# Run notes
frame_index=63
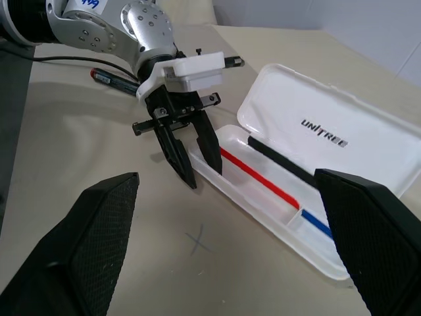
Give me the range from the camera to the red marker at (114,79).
15.2 inches

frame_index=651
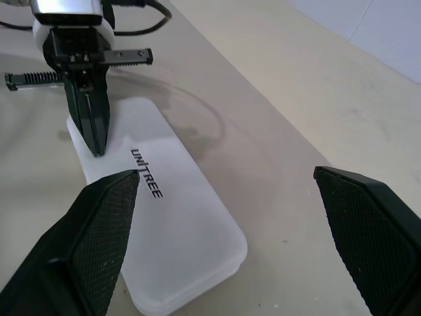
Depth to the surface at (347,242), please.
3.1 inches

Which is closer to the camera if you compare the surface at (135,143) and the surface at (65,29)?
the surface at (65,29)

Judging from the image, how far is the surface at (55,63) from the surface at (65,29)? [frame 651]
1.1 inches

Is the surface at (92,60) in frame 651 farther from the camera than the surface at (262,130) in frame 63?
no

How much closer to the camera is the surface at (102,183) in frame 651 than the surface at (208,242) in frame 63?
6.2 inches

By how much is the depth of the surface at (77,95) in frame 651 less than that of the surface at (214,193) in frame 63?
2.6 inches

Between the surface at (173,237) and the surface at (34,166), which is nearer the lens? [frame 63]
the surface at (173,237)

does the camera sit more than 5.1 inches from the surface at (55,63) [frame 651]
yes

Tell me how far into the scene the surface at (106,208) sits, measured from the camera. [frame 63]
2.8 inches

